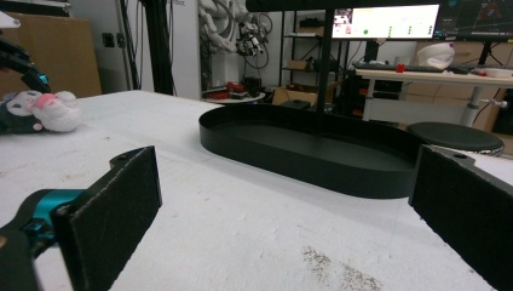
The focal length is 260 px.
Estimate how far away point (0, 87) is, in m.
1.45
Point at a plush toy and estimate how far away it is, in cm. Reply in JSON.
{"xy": [34, 112], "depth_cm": 35.8}
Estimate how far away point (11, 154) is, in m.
0.31
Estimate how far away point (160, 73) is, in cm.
143.9
